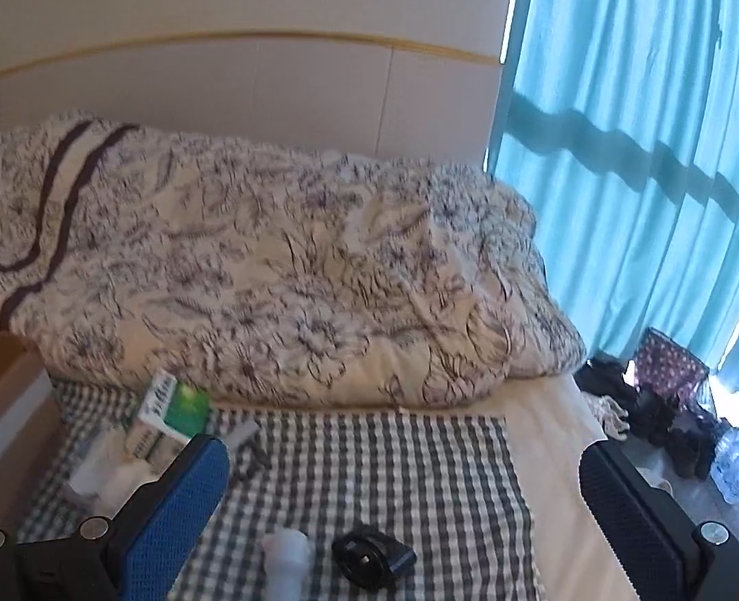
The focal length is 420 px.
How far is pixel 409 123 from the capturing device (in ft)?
3.912

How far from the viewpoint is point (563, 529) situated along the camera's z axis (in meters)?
0.395

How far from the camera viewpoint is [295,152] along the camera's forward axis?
86.5cm

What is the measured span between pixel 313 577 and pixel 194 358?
331 millimetres

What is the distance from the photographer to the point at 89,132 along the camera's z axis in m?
0.808

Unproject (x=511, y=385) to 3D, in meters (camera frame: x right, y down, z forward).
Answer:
(0.224, 0.134, 0.635)

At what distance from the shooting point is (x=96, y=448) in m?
0.398

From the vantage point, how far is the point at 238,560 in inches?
14.04

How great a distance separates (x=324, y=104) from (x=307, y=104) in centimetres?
5.2

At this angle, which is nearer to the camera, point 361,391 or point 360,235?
point 361,391

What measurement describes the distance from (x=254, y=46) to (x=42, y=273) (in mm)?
869

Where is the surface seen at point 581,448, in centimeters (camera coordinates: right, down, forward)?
(29.4, 20.7, 51.3)

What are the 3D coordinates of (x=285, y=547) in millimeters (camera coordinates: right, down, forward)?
(-84, 229, 344)

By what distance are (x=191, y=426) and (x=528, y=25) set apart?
1390 mm

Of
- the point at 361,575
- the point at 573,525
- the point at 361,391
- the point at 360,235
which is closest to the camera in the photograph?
the point at 361,575

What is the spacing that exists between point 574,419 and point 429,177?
19.82 inches

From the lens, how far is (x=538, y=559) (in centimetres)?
36.1

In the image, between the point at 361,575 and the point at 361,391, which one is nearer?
the point at 361,575

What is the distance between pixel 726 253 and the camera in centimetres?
138.6

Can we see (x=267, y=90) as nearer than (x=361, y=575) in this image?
No

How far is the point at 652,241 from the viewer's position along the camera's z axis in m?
1.386

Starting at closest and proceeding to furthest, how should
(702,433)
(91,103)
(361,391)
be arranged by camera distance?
(361,391) → (91,103) → (702,433)

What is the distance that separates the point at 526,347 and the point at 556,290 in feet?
3.491
